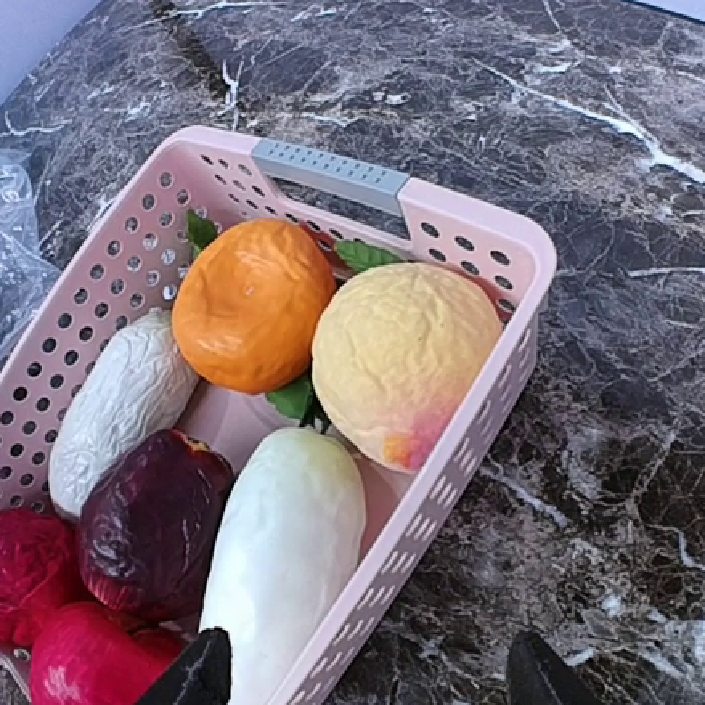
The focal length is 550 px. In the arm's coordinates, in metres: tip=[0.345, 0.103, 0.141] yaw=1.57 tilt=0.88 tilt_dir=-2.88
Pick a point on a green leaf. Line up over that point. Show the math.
Green leaf: at (358, 254)
Going straight down, the gripper lands at: (465, 623)
Gap right in the picture ≈ -0.026 m
Gap up in the picture ≈ 0.140 m
Picture right, in the arm's axes = (cos(yaw), sin(yaw)) = (cos(1.57), sin(1.57)) = (0.001, 1.000)
Picture up, in the arm's axes = (-sin(yaw), cos(yaw)) = (-1.000, 0.001)
Move = gap right × picture right + gap up × picture up = -0.026 × (0.001, 1.000) + 0.140 × (-1.000, 0.001) = (-0.140, -0.026) m
Target = tip + move = (0.345, 0.103) + (-0.140, -0.026) = (0.205, 0.077) m
Distance to move = √((-0.140)² + (-0.026)²) = 0.142 m
Lined up before moving (within 0.02 m)? 0.142 ≥ 0.02, so no
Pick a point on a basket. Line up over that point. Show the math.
Basket: at (127, 270)
Going straight down, the gripper lands at: (465, 623)
Gap right in the picture ≈ -0.155 m
Gap up in the picture ≈ 0.166 m
Picture right, in the arm's axes = (cos(yaw), sin(yaw)) = (cos(1.57), sin(1.57)) = (0.001, 1.000)
Picture up, in the arm's axes = (-sin(yaw), cos(yaw)) = (-1.000, 0.001)
Move = gap right × picture right + gap up × picture up = -0.155 × (0.001, 1.000) + 0.166 × (-1.000, 0.001) = (-0.166, -0.155) m
Target = tip + move = (0.345, 0.103) + (-0.166, -0.155) = (0.179, -0.052) m
Distance to move = √((-0.166)² + (-0.155)²) = 0.227 m
Lined up before moving (within 0.02 m)? 0.227 ≥ 0.02, so no
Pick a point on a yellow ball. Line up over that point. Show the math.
Yellow ball: at (405, 338)
Going straight down, the gripper lands at: (465, 623)
Gap right in the picture ≈ -0.006 m
Gap up in the picture ≈ 0.095 m
Picture right, in the arm's axes = (cos(yaw), sin(yaw)) = (cos(1.57), sin(1.57)) = (0.001, 1.000)
Picture up, in the arm's axes = (-sin(yaw), cos(yaw)) = (-1.000, 0.001)
Move = gap right × picture right + gap up × picture up = -0.006 × (0.001, 1.000) + 0.095 × (-1.000, 0.001) = (-0.095, -0.006) m
Target = tip + move = (0.345, 0.103) + (-0.095, -0.006) = (0.250, 0.097) m
Distance to move = √((-0.095)² + (-0.006)²) = 0.095 m
Lined up before moving (within 0.02 m)? 0.095 ≥ 0.02, so no
